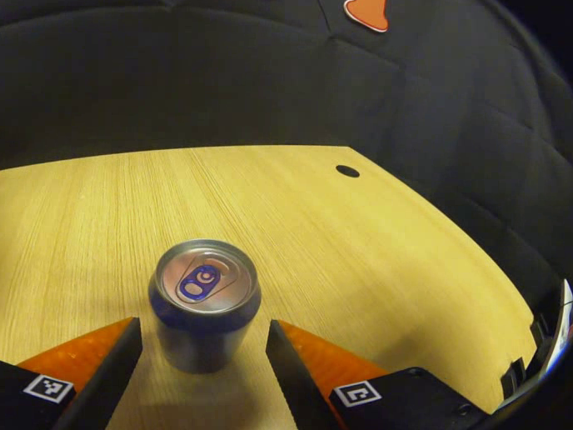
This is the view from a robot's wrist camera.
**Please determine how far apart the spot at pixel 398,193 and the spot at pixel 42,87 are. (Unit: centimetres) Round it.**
~69 cm

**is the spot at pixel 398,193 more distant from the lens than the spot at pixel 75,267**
Yes

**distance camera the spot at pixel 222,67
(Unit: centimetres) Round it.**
~38 cm

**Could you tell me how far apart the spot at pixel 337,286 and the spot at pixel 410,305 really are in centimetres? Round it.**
~10 cm

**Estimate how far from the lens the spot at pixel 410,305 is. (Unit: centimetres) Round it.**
~28 cm

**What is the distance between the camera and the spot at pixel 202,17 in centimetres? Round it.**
~30 cm

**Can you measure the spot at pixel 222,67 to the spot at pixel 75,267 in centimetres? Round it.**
~41 cm

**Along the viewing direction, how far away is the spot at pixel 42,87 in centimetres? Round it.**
~24 cm

